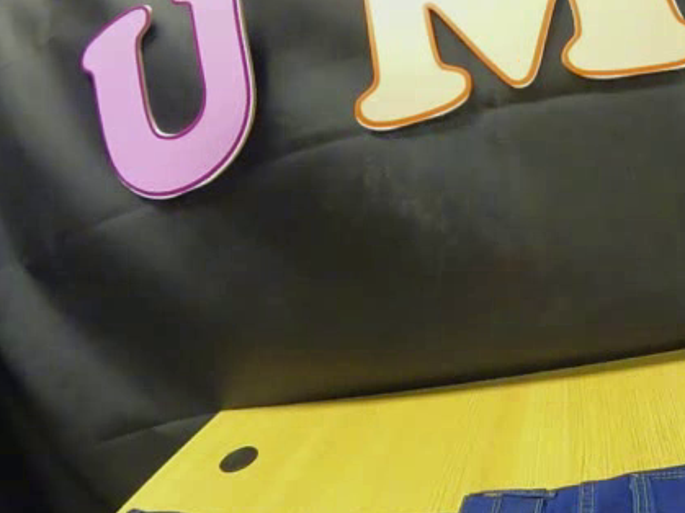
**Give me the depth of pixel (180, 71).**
Pixel (180, 71) sits about 0.589 m away.

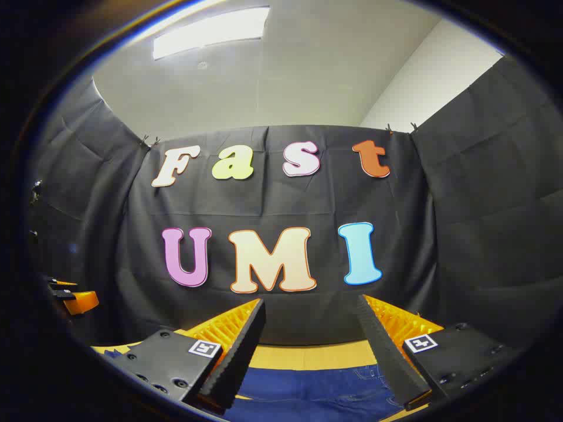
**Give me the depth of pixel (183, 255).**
Pixel (183, 255) sits about 0.719 m away.

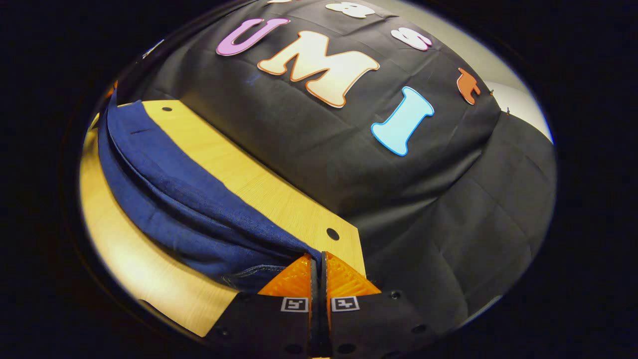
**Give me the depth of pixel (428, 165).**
Pixel (428, 165) sits about 0.537 m away.

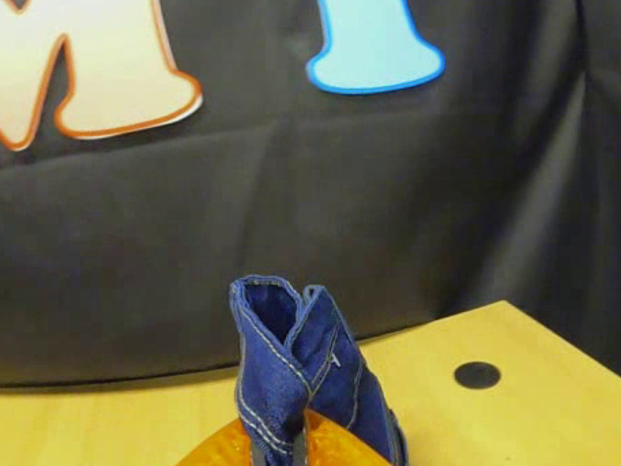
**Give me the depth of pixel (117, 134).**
Pixel (117, 134) sits about 0.355 m away.

